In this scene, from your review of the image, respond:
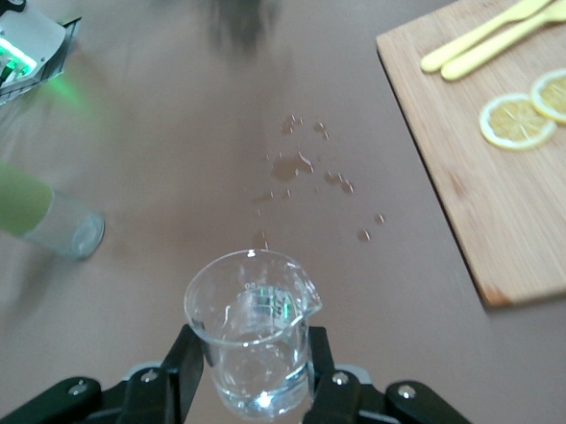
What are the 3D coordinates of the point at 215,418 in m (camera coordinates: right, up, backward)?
(-0.061, -0.187, -0.333)

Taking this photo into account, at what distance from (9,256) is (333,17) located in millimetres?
595

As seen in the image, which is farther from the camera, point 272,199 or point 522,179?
point 272,199

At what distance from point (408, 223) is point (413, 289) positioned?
0.203 feet

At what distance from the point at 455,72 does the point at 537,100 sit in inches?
3.14

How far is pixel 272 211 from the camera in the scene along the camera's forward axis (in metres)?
0.41

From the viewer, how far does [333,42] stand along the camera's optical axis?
0.49 metres

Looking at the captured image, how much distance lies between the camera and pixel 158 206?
48.2 cm

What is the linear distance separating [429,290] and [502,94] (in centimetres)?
19.5

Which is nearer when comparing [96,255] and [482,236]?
[482,236]

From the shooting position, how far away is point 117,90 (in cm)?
65.0

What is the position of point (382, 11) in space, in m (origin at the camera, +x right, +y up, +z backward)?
(0.128, 0.258, -0.475)

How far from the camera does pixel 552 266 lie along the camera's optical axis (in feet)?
0.89

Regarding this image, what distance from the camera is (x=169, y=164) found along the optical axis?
509 mm

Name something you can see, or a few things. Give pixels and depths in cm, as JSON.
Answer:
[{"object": "cup", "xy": [252, 332], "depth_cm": 19.1}]

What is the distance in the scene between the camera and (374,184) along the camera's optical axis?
37.4 centimetres

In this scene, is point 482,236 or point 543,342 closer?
point 543,342

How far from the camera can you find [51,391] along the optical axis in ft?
0.35
